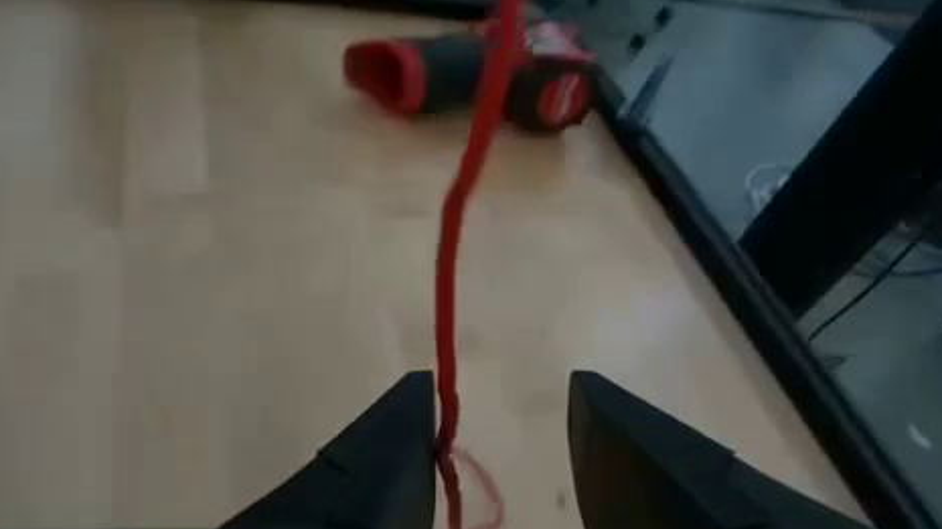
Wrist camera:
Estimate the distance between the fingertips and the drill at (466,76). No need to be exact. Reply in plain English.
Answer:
The gap between the jaw tips and the drill at (466,76) is about 38 cm.
